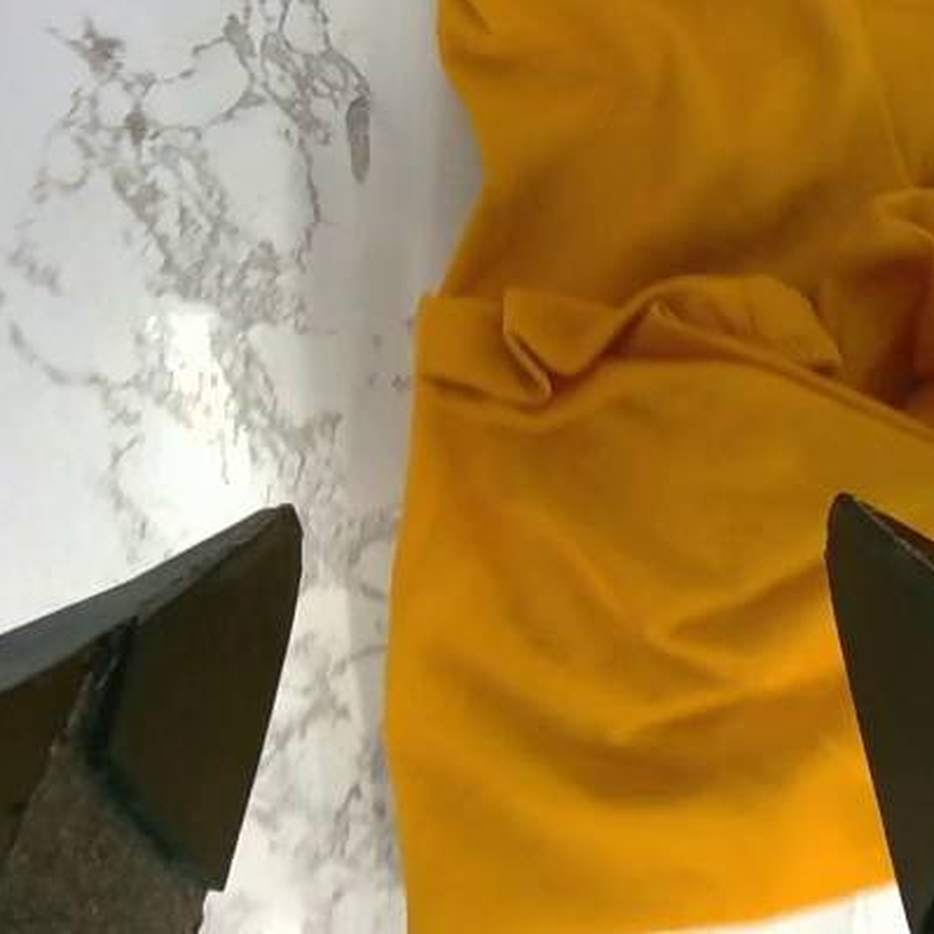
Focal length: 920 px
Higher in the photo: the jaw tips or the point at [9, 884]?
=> The jaw tips
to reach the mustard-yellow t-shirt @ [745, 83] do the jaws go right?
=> Yes
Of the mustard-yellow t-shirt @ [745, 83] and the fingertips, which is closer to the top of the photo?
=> The mustard-yellow t-shirt @ [745, 83]
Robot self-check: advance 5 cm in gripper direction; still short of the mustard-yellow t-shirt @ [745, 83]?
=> Yes
